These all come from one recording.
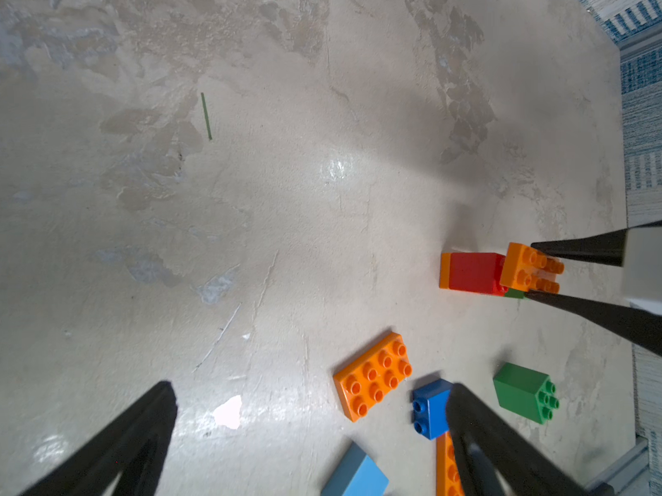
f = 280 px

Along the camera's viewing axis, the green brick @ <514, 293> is 0.240 metres out.
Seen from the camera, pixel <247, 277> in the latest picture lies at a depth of 0.171 metres.
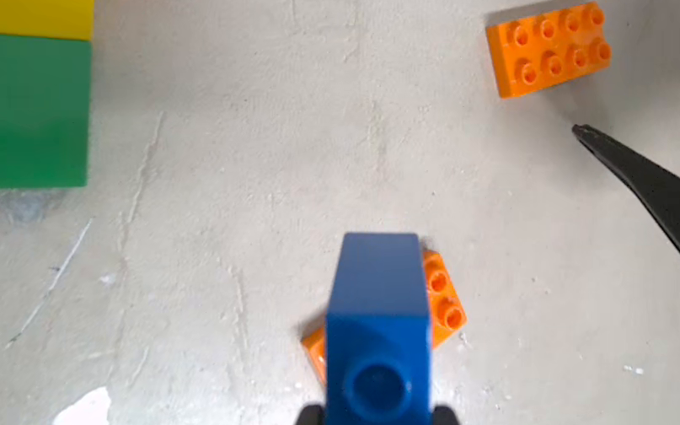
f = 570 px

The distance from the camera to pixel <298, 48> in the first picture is 0.197 metres.
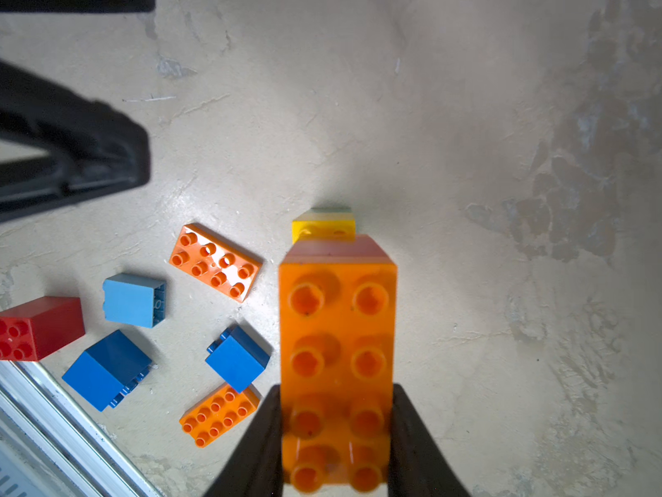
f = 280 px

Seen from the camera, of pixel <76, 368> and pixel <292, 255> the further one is pixel <76, 368>.
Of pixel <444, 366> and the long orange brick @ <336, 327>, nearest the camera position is the long orange brick @ <336, 327>.
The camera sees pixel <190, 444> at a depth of 0.262 metres.
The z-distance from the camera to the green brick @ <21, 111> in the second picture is 0.156 metres.
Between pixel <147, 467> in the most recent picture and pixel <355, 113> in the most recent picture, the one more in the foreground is pixel <355, 113> in the most recent picture.
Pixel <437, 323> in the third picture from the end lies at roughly 0.262 metres from the camera.
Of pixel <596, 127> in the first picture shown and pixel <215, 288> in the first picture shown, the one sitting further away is pixel <596, 127> in the first picture shown.
